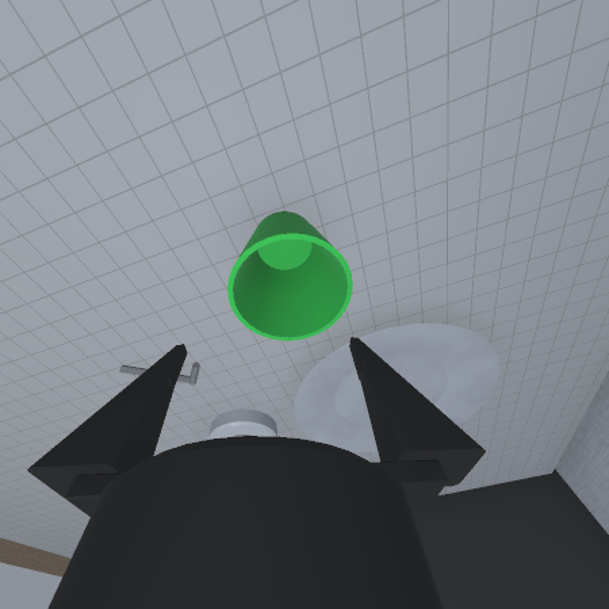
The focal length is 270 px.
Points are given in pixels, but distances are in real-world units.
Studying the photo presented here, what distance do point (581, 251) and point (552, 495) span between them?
0.53 metres

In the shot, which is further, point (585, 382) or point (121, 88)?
point (585, 382)

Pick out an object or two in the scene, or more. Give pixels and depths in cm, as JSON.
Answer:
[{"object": "cup", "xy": [288, 280], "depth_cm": 21.5}, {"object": "plate", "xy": [418, 357], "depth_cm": 30.8}, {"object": "hex key", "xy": [183, 378], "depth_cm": 28.5}]

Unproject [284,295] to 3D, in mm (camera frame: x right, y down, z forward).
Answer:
(-16, -7, 202)

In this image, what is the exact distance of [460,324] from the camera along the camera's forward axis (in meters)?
0.29

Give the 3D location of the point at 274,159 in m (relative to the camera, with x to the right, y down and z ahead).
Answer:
(-0.022, -0.098, 0.183)

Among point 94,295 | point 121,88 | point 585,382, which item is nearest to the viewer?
point 121,88

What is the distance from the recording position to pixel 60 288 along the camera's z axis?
21.6 centimetres

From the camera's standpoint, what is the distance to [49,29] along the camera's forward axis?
13.6cm

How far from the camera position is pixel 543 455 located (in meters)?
0.50

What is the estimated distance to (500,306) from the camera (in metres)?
0.28

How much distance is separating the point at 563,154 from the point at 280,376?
303 mm

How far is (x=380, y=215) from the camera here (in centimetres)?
21.4

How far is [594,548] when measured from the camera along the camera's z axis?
0.46 metres

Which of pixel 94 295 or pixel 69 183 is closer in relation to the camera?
pixel 69 183

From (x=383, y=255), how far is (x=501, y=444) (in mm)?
435

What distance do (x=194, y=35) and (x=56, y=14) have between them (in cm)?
6.9

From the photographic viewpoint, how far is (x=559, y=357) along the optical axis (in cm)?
34.1
